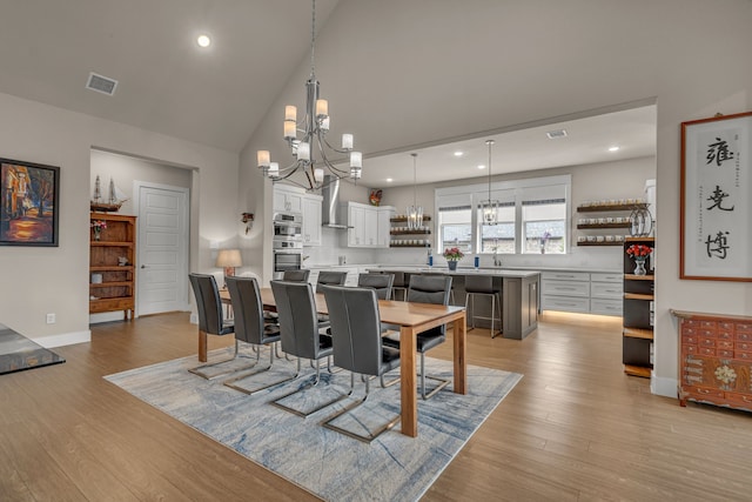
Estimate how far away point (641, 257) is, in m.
3.562
